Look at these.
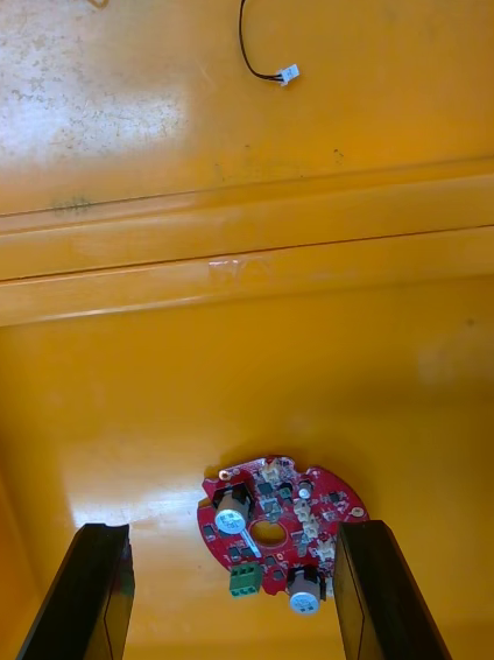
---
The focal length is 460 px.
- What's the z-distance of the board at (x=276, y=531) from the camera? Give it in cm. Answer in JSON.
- {"estimate_cm": 24.9}
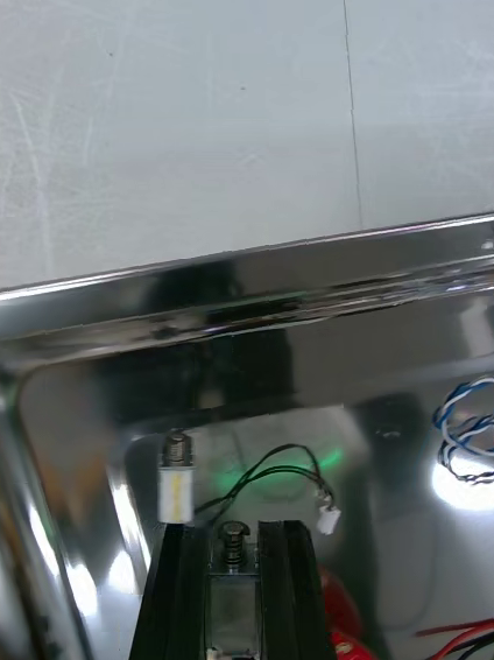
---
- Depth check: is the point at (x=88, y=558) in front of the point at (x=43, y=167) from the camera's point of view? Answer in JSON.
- {"estimate": false}
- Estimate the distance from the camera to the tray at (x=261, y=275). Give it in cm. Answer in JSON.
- {"estimate_cm": 11.2}
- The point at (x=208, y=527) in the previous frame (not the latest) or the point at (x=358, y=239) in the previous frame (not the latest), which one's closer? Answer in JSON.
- {"estimate": "point at (x=358, y=239) in the previous frame (not the latest)"}
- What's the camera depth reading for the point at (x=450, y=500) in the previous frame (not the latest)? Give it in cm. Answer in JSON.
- {"estimate_cm": 24.9}
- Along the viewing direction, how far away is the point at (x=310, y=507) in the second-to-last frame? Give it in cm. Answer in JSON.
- {"estimate_cm": 23.6}
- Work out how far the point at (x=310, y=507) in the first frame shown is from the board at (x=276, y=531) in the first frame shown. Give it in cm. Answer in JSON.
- {"estimate_cm": 2.8}
